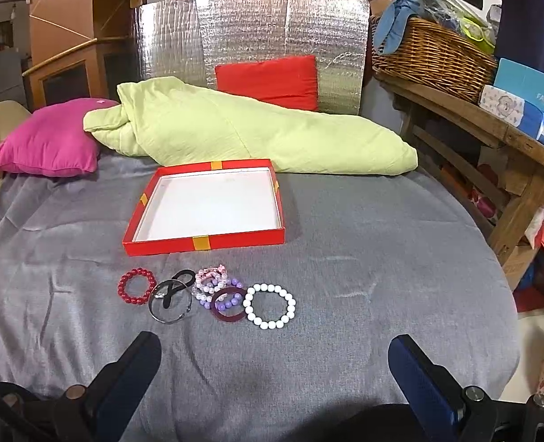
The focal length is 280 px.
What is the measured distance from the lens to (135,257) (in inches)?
16.06

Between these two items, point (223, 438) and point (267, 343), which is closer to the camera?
point (223, 438)

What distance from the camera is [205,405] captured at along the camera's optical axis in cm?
23.7

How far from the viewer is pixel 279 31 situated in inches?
37.29

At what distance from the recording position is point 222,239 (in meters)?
0.412

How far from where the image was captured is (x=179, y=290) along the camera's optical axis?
354 mm

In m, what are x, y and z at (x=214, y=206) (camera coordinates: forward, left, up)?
(0.510, 0.107, 0.027)

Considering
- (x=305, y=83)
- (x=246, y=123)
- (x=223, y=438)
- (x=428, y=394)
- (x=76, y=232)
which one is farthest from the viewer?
(x=305, y=83)

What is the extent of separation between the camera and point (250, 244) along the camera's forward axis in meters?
0.425

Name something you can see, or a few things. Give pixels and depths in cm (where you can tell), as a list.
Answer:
- red cushion (268, 80): 101.0 cm
- shallow red box (206, 243): 41.3 cm
- wooden shelf (514, 136)
- wicker basket (433, 60): 61.2 cm
- pink cushion (45, 140)
- clear bangle (169, 301)

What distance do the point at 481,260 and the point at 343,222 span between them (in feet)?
0.981

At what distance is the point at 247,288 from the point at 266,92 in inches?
35.77

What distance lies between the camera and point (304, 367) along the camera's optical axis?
0.900 feet

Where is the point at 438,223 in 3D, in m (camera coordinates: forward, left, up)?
(0.502, -0.349, 0.005)

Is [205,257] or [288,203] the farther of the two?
[288,203]

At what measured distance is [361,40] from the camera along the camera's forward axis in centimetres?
92.1

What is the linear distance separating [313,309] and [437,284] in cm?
21.1

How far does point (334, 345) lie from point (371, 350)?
4.8 centimetres
